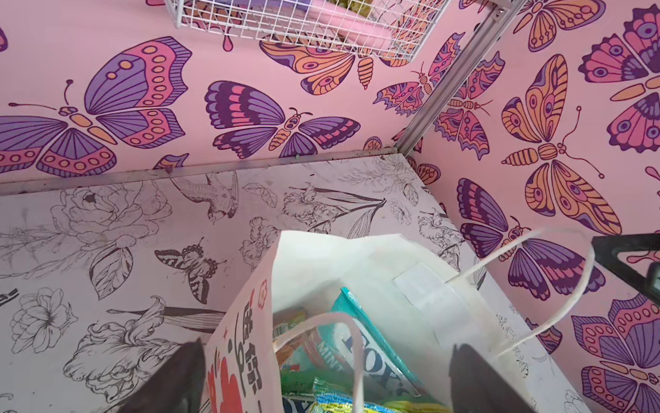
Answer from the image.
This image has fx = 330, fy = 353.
1. What's the distance to point (47,273) from the camera position, in m?
~0.394 m.
2. Quick sanity check: point (117,148) more than 0.9 m out from the camera?
No.
3. the depth at point (612,136), in m?
~0.591 m.
4. Which is at less depth: point (84,314) or point (614,325)?
Point (84,314).
5. At what distance from the camera does point (169,122) appear, in m?
~0.502 m.
6. I want to know how far point (605,66) is from the camera. Measure in m.
~0.578 m.
